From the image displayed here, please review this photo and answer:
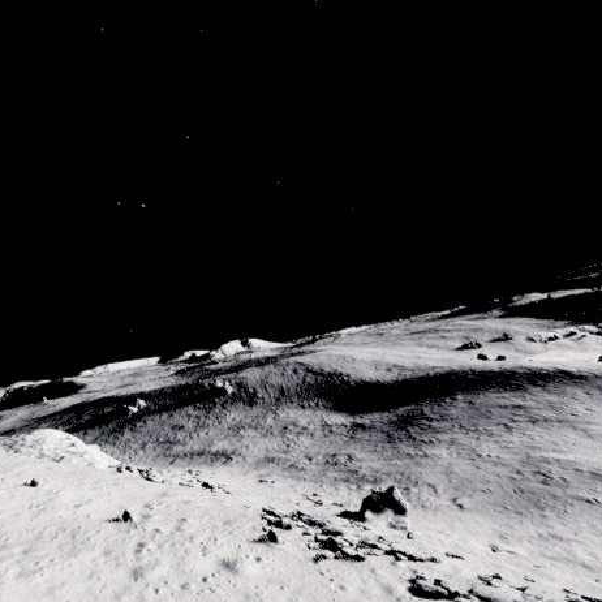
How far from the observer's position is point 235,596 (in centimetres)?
1302

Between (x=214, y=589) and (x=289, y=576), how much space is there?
2.86 m

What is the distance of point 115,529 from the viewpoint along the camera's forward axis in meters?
17.5

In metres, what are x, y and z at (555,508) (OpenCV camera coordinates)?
(16.87, 13.97, 28.52)

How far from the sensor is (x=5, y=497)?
20.1 m

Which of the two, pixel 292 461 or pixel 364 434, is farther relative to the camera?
pixel 364 434

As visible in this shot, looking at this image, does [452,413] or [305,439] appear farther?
[305,439]

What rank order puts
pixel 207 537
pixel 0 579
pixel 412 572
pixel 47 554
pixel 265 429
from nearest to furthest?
pixel 0 579
pixel 47 554
pixel 412 572
pixel 207 537
pixel 265 429

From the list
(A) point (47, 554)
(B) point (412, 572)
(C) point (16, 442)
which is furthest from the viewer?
(C) point (16, 442)

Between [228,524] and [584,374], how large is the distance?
68678mm

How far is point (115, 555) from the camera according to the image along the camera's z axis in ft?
49.1

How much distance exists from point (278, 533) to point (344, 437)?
4691cm

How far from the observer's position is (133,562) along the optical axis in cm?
1462

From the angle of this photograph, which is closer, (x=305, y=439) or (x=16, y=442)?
(x=16, y=442)

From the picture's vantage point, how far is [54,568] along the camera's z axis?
13611mm

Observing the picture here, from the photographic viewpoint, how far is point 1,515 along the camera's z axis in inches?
695

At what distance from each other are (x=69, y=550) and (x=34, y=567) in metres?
1.56

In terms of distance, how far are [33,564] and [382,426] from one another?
57.5 metres

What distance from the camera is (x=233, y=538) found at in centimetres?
1816

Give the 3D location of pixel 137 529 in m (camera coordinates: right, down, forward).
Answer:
(-7.17, 10.05, 17.81)

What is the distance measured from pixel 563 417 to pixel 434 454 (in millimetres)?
19025

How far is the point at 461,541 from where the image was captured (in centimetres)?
2436

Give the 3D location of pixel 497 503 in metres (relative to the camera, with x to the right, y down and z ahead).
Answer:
(14.01, 14.71, 30.62)
